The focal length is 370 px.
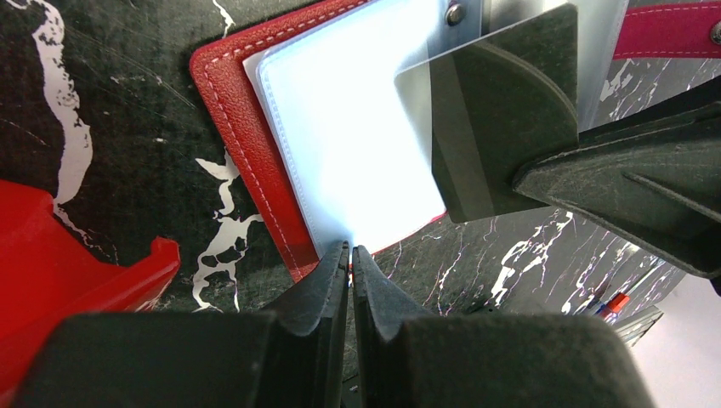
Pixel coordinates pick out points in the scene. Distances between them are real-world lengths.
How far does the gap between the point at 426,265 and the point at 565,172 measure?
0.09 m

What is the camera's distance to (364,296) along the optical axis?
9.1 cm

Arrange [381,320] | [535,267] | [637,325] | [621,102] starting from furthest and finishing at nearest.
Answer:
1. [637,325]
2. [535,267]
3. [621,102]
4. [381,320]

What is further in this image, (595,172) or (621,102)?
(621,102)

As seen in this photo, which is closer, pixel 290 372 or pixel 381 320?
pixel 290 372

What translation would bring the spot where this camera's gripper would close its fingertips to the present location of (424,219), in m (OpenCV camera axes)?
(0.034, -0.012, 0.016)

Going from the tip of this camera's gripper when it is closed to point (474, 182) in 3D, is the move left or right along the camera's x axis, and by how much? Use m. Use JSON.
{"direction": "right", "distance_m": 0.053}

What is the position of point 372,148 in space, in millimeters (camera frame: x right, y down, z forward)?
(7, -21, 128)

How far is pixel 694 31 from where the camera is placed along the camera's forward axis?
146mm

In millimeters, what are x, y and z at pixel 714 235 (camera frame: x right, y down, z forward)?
(136, 11, 137)

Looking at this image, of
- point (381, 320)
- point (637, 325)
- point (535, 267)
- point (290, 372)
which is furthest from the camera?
point (637, 325)

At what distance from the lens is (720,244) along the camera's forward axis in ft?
0.44

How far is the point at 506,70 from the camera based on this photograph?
0.390 ft

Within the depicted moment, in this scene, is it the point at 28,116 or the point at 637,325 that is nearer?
the point at 28,116

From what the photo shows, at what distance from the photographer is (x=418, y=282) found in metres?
0.20

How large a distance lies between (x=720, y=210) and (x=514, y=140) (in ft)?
0.24

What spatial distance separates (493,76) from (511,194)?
0.06 meters

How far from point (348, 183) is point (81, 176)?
78mm

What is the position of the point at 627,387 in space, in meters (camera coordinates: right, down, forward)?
(0.023, 0.015, 0.030)

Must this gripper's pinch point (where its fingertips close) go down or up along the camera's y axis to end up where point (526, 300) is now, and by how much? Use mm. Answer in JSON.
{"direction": "down", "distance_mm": 59}

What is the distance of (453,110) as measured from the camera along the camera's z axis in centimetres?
13.0

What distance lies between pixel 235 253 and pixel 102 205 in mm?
45

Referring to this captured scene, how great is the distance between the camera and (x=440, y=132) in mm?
136

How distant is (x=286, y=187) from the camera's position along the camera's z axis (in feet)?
0.40

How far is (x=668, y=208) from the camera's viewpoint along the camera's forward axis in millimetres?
136

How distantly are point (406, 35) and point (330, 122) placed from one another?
3.5cm

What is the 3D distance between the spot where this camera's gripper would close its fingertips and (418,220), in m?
0.04
